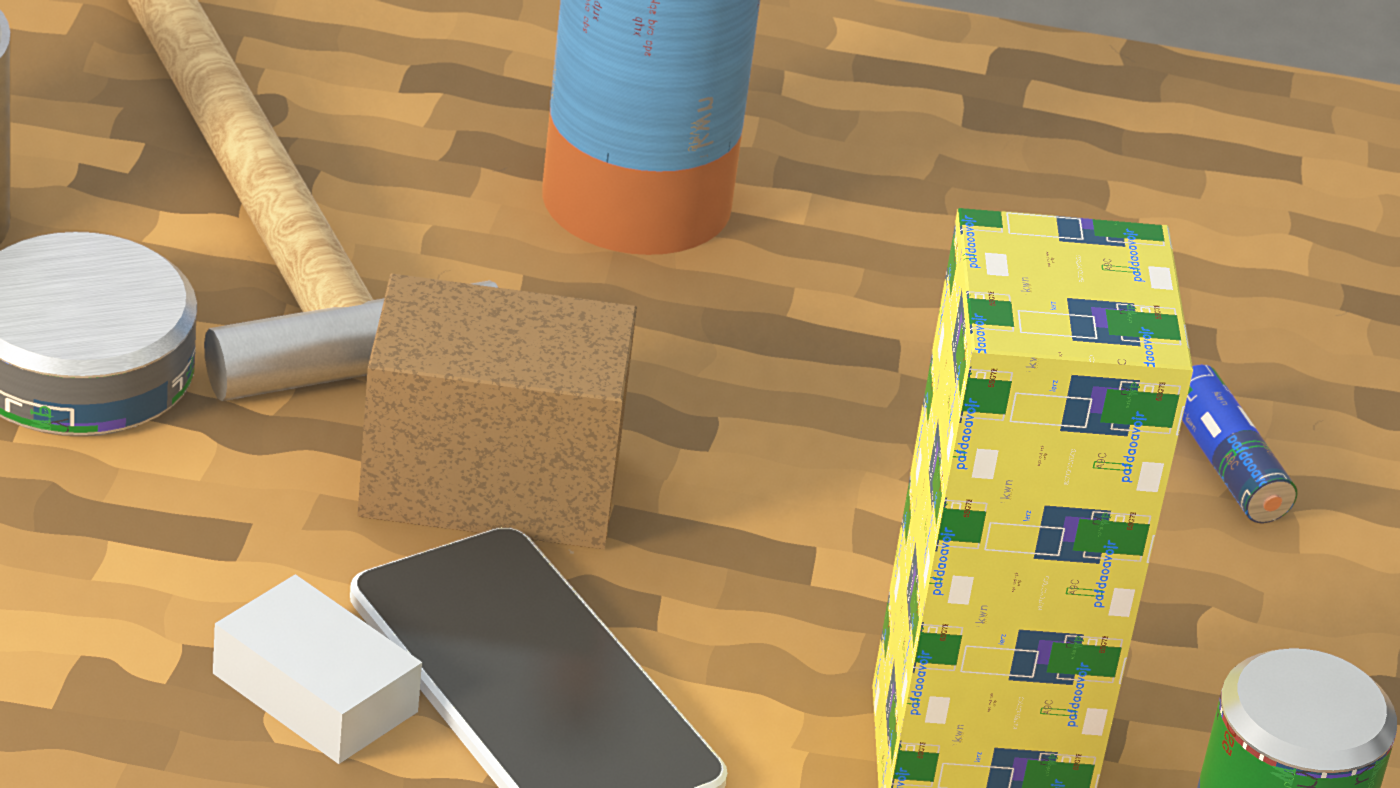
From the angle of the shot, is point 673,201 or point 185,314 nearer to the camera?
point 185,314

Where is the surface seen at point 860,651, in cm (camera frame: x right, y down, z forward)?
(5.6, 9.0, 138.7)

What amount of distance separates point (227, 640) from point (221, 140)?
0.292 metres

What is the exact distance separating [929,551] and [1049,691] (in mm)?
65

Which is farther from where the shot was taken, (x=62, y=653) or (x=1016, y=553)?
(x=62, y=653)

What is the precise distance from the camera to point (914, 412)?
1.497m

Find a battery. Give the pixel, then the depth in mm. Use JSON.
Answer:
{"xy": [1236, 448], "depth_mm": 1469}

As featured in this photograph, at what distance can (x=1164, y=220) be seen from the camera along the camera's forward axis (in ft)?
5.298

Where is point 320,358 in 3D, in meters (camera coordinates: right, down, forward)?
(-0.139, -0.013, 1.456)

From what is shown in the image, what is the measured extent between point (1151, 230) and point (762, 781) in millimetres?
232

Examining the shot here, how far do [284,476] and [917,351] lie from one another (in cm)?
25.7

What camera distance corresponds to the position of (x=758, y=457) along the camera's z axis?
1.466m

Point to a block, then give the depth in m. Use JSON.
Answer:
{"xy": [317, 668], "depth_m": 1.317}

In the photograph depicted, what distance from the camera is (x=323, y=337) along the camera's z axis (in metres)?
1.456

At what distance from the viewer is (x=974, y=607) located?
1.252m

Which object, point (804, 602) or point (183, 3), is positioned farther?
point (183, 3)

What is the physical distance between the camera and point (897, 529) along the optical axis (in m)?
1.442

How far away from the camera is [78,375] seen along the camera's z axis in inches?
55.58

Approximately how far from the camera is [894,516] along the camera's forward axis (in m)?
1.447
